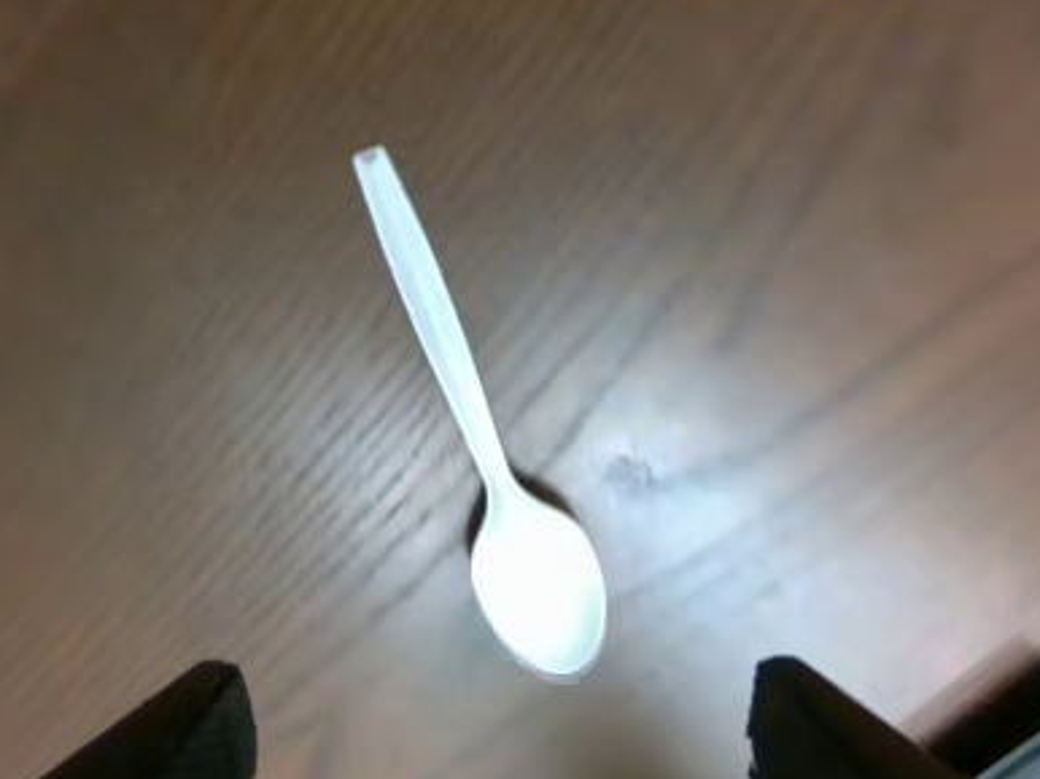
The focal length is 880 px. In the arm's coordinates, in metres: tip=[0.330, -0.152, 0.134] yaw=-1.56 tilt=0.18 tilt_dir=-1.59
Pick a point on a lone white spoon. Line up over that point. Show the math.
Lone white spoon: at (480, 454)
Going straight down, the gripper lands at: (388, 307)
Gap right in the image ~ 0.026 m
Gap up in the image ~ -0.045 m
Image right, in the arm's axes = (cos(yaw), sin(yaw)) = (cos(-1.56), sin(-1.56)) = (0.011, -1.000)
Image up, in the arm's axes = (-sin(yaw), cos(yaw)) = (1.000, 0.011)
Move = gap right * image right + gap up * image up = 0.026 * (0.011, -1.000) + (-0.045) * (1.000, 0.011) = (-0.045, -0.026) m
Target = tip + move = (0.330, -0.152) + (-0.045, -0.026) = (0.285, -0.178) m
Distance to move = sqrt((-0.045)**2 + (-0.026)**2) = 0.052 m
Lined up already (within 0.02 m)? 0.052 >= 0.02, so no
